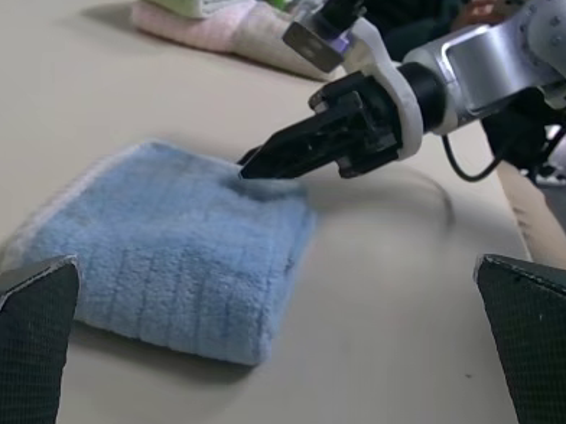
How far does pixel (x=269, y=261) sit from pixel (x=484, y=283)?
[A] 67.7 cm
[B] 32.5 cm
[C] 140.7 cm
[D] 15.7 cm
[D]
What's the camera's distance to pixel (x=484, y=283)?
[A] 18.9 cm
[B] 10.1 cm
[B]
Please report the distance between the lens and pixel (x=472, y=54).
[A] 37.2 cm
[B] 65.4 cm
[A]
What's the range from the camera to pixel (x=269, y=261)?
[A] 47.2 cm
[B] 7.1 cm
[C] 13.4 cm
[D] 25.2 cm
[D]
